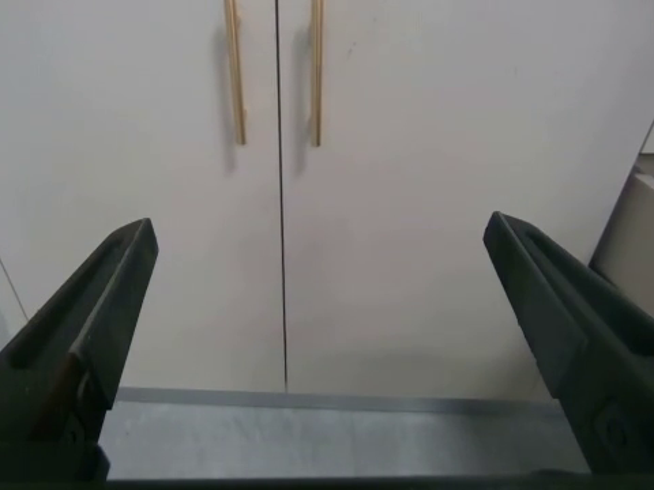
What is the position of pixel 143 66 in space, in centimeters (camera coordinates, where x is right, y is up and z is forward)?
(-19.2, 18.8, 45.0)

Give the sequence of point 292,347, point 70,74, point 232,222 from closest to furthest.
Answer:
point 70,74
point 232,222
point 292,347

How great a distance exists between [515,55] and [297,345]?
0.491 m

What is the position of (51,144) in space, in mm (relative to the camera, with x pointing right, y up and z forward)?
(-323, 118, 491)

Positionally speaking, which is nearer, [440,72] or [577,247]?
[440,72]

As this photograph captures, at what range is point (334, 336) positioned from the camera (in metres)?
0.699

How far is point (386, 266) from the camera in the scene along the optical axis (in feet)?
2.035

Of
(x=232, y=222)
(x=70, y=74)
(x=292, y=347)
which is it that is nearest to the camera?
(x=70, y=74)

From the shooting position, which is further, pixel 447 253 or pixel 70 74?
pixel 447 253

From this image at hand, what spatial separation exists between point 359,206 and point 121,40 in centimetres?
32.3

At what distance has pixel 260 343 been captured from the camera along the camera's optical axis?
704 mm

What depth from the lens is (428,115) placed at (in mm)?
499

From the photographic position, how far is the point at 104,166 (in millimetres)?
511

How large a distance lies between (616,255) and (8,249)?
2.654ft

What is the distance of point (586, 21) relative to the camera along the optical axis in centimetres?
45.3

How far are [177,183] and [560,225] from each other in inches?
19.28

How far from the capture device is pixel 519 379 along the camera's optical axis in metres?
0.769

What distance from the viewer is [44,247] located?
22.46 inches

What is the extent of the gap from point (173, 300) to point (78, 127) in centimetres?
27.4

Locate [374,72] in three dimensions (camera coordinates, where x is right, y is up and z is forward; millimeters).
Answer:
(48, 181, 470)

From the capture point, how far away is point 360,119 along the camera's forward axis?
0.498m

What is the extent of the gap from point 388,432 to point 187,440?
38.5 cm

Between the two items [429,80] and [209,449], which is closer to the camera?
[429,80]
